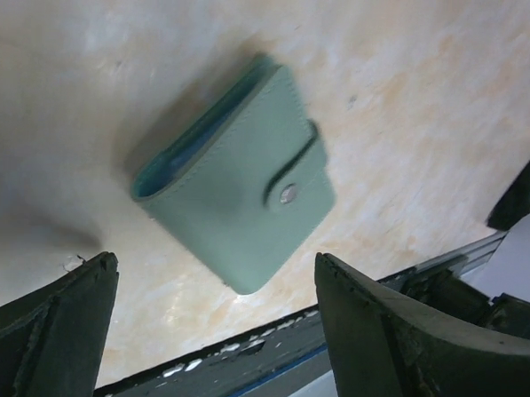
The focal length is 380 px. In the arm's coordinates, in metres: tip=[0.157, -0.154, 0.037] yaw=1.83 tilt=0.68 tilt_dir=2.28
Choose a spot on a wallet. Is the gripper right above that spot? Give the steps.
Wallet: pixel (235, 182)
Where the gripper would land: (194, 244)
Offset right in the image ≈ 0.018 m
Offset up in the image ≈ 0.024 m
Image right, in the arm's axes = (cos(yaw), sin(yaw)) = (cos(1.83), sin(1.83)) = (-0.256, 0.967)
Image up, in the arm's axes = (-sin(yaw), cos(yaw)) = (-0.967, -0.256)
Move = offset right × image right + offset up × image up = 0.018 × (-0.256, 0.967) + 0.024 × (-0.967, -0.256) = (-0.028, 0.011) m
New position = tip + move = (0.157, -0.154) + (-0.028, 0.011) = (0.129, -0.143) m
Length of the move = √((-0.028)² + 0.011²) = 0.030 m
Lined up (within 0.02 m)? 0.030 ≥ 0.02, so no
